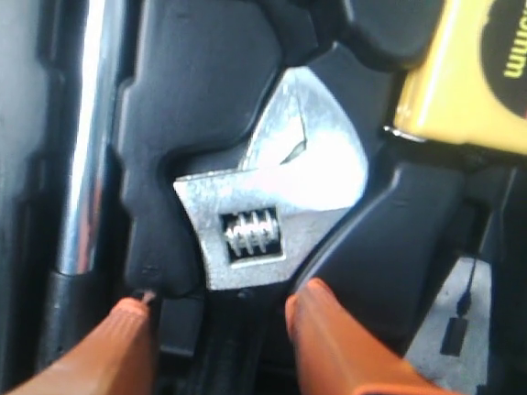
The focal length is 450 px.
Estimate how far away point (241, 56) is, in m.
0.10
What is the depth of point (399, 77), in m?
0.10
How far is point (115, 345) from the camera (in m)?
0.09
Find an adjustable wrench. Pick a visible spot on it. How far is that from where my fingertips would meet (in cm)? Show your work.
Where the fingertips would meet: at (230, 320), depth: about 12.0 cm
Adjustable wrench: at (279, 211), depth: about 10.5 cm
Forward = object depth - fingertip depth = 10.5 - 12.0 = -1.5 cm
Right of the fingertips: about 1.2 cm
Down from the fingertips: about -2.9 cm
Total distance = sqrt(forward^2 + right^2 + down^2) = sqrt((-1.5)^2 + 1.2^2 + (-2.9)^2) = 3.5 cm
